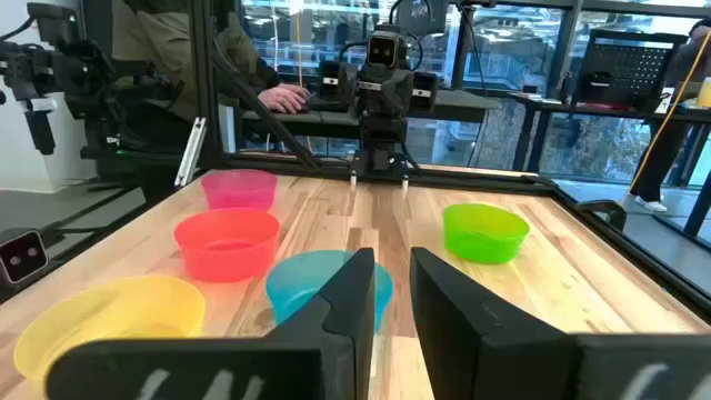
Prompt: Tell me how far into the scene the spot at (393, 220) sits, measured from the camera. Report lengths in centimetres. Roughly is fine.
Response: 60cm

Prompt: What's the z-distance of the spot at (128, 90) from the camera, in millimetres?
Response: 816mm

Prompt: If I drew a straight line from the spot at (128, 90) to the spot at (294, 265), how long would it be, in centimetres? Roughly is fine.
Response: 71cm

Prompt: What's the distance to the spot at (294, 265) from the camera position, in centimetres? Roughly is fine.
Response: 38cm

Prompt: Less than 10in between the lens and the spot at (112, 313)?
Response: No

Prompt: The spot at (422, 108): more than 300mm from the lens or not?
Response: Yes

